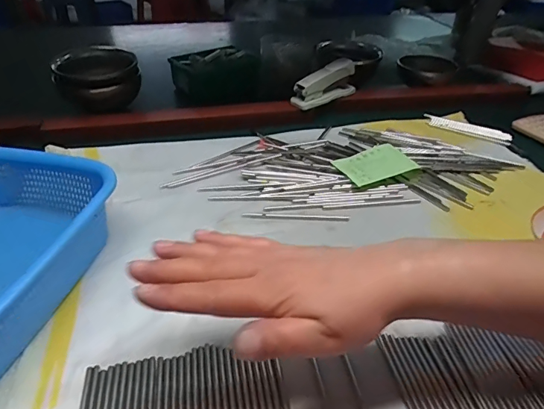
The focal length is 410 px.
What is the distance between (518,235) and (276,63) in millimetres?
470

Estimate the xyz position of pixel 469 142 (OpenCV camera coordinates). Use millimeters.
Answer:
(294, -92, 618)

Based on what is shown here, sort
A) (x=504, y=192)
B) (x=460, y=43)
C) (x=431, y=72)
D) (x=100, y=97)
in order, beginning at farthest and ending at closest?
(x=460, y=43), (x=431, y=72), (x=100, y=97), (x=504, y=192)

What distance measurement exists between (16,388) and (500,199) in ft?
1.679

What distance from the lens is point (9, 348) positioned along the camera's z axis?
0.308 m

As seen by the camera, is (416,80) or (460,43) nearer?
(416,80)

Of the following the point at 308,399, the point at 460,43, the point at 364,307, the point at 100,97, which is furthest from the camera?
the point at 460,43

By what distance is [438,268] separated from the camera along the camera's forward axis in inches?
9.73

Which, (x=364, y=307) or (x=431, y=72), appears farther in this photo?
(x=431, y=72)

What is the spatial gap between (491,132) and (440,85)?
158 mm

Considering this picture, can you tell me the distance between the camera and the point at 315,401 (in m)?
0.291

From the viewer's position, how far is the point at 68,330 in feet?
1.093

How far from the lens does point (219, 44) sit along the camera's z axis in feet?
3.227

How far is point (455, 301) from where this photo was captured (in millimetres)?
248

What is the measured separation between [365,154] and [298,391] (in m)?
0.331

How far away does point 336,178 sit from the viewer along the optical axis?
514mm

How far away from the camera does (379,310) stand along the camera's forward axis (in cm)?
23.9

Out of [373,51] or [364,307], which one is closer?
[364,307]

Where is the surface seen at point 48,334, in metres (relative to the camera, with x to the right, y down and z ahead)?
(-0.177, 0.103, 0.328)

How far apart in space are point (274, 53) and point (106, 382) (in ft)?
1.907

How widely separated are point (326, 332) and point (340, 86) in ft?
1.801

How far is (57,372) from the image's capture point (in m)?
0.303

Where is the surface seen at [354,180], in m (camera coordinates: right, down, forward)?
(0.100, -0.029, 0.504)
